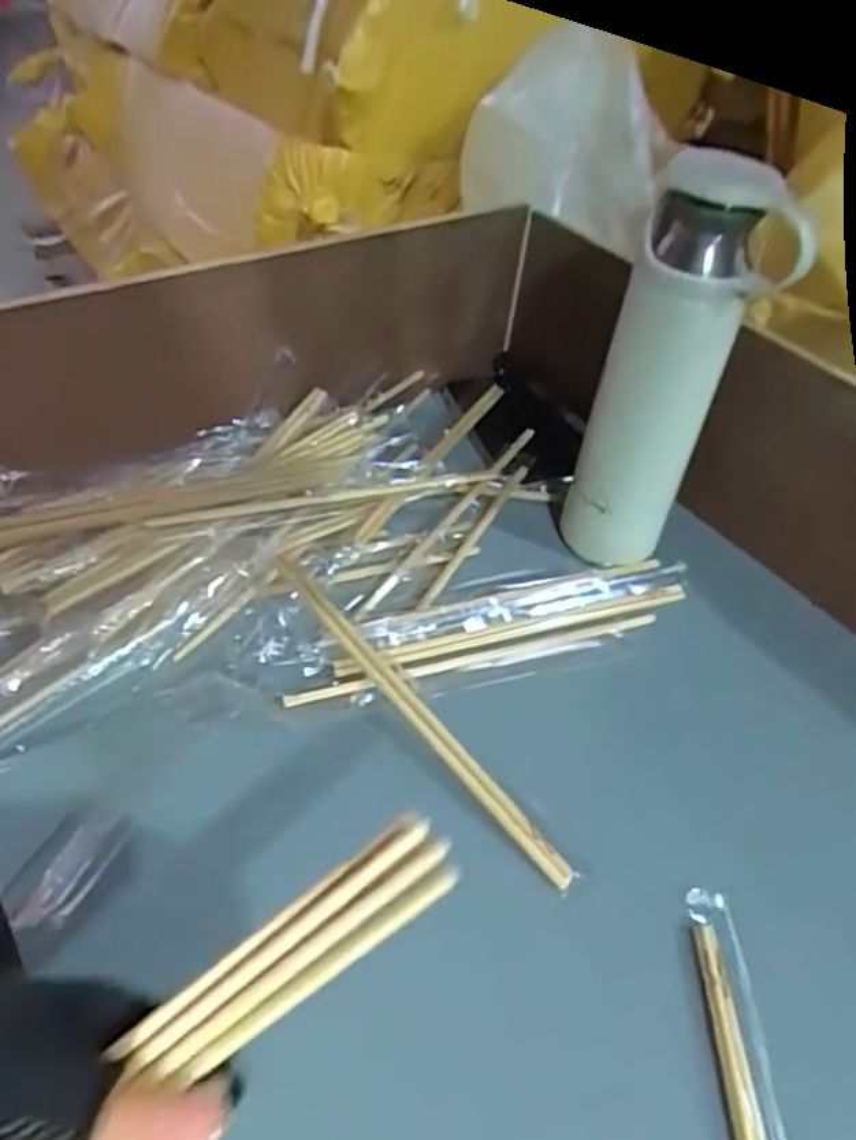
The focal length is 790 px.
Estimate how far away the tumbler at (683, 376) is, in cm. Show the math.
Edge pixels: (747, 156), (630, 564)
True size: about 25.7 cm
Apparent size = sqrt((747 - 630)^2 + (564 - 156)^2) = 424 px
Depth = focal length * true size / apparent size = 790 * 25.7 / 424 = 47.9 cm
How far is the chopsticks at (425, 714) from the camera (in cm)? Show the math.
Edge pixels: (281, 559), (569, 884)
True size: about 23.7 cm
Apparent size = sqrt((569 - 281)^2 + (884 - 559)^2) = 434 px
Depth = focal length * true size / apparent size = 790 * 23.7 / 434 = 43.1 cm
